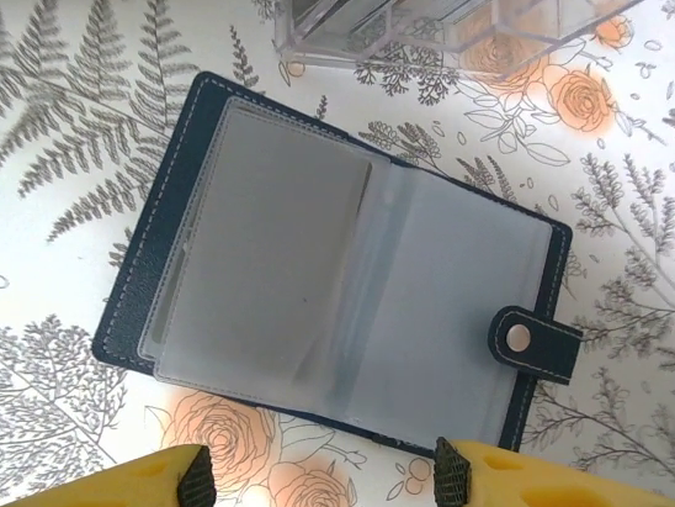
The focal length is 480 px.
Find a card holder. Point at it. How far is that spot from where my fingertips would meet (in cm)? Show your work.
Where the fingertips would meet: at (325, 464), depth ≈ 9.3 cm
Card holder: at (132, 294), depth ≈ 15.7 cm
Forward = object depth - fingertip depth = 15.7 - 9.3 = 6.4 cm
Right of the fingertips ≈ -6.2 cm
Down from the fingertips ≈ -3.1 cm
Straight-line distance = √(forward² + right² + down²) = √(6.4² + (-6.2)² + (-3.1)²) = 9.4 cm
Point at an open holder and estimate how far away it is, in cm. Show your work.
Pixel: (341, 311)
Edges: (143, 212), (568, 378)
Size in the image = √((568 - 143)² + (378 - 212)²) = 456 px
Real size ≈ 16.3 cm
Distance = focal length × real size / size in the image = 480 × 16.3 / 456 = 17.2 cm
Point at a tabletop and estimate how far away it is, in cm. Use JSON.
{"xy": [20, 135], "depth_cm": 16.5}
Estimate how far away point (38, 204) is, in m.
0.164
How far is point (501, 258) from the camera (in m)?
0.184
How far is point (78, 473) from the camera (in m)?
0.159
